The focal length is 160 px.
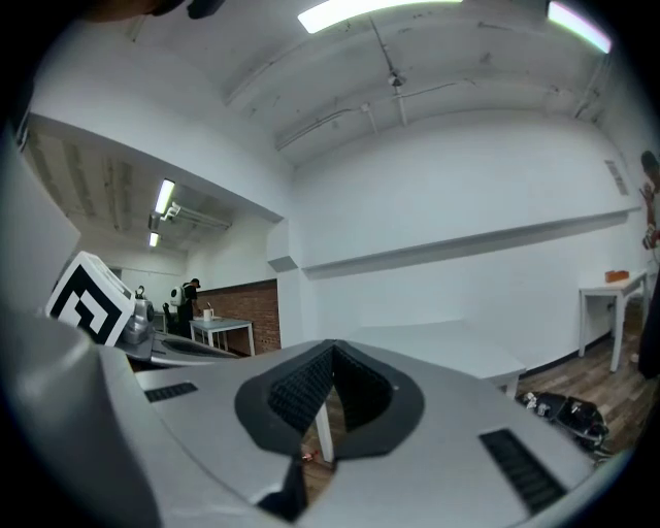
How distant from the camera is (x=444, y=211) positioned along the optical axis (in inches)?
50.18

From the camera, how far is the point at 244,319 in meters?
2.869

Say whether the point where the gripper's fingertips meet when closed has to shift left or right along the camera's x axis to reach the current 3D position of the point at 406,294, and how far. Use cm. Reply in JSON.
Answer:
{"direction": "right", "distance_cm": 78.2}

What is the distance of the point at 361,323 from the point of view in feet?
5.584

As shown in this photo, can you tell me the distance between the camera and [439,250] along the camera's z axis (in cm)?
138.8

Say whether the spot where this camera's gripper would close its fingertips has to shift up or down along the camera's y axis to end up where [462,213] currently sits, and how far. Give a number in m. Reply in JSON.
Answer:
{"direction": "up", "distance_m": 0.532}

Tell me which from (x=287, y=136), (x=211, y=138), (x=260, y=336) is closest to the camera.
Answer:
(x=211, y=138)

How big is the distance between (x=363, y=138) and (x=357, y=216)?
48.76 inches

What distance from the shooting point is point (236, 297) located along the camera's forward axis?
3.106m

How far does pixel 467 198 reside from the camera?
1.170 metres

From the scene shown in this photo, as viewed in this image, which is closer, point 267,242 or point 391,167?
point 391,167

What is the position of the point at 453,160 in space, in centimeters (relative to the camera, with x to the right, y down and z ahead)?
(132.0, -113.0, 125.0)

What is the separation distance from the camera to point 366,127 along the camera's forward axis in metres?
1.716

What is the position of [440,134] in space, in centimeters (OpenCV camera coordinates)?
(131.6, -156.4, 131.9)

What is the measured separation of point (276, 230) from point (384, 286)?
1577 millimetres

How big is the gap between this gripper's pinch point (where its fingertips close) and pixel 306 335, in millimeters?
1979

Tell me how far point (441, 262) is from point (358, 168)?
1494 millimetres

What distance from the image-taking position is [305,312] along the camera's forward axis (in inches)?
76.39

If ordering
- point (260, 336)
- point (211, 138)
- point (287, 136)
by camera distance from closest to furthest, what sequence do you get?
point (211, 138) → point (287, 136) → point (260, 336)

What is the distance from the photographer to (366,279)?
174.0 centimetres

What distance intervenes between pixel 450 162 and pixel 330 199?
1486mm

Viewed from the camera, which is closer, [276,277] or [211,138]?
[211,138]

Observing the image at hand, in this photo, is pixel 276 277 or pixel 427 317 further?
pixel 276 277

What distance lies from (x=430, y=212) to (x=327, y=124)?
5.744 ft

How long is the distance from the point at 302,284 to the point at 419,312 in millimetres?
1406

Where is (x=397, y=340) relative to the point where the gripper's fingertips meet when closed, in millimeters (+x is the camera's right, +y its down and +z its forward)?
(512, 532, 969)

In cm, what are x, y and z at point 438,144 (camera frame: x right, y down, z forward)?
(124.4, -138.8, 133.2)
